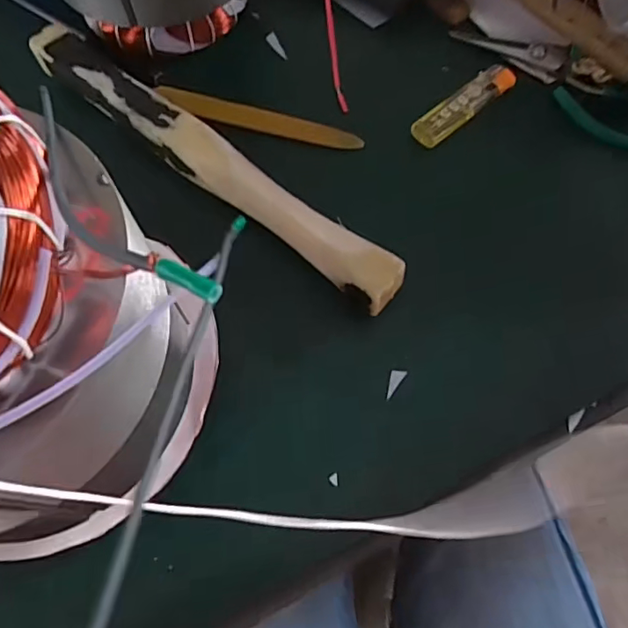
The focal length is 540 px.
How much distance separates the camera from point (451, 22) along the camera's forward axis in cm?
42.4

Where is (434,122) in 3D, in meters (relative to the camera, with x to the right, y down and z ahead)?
(0.084, -0.134, 0.376)

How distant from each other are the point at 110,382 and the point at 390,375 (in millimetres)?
168

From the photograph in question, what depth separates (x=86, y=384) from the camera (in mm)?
199

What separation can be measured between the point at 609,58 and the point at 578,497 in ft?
3.15

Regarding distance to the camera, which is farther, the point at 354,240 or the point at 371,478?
the point at 354,240

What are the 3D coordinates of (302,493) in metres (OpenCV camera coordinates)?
(-0.006, 0.097, 0.289)

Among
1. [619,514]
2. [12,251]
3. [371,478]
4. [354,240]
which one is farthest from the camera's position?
[619,514]

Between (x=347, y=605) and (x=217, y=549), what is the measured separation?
0.849 ft

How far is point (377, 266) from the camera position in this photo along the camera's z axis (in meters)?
0.31

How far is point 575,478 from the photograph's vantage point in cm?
109.7

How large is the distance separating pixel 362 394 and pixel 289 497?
0.07 metres

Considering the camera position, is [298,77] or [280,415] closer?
[280,415]

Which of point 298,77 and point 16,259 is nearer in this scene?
point 16,259

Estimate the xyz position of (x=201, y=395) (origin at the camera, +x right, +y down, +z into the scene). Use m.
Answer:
(-0.062, 0.045, 0.298)

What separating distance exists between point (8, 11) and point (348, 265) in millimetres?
387

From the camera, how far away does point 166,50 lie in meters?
0.42

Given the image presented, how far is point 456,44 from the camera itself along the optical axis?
41.8 cm

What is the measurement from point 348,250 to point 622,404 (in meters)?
0.18

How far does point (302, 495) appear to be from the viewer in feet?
0.95

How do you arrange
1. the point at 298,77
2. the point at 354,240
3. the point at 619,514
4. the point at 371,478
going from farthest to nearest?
the point at 619,514
the point at 298,77
the point at 354,240
the point at 371,478

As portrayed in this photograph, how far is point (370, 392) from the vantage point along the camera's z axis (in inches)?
12.34

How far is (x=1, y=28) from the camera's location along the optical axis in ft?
1.47
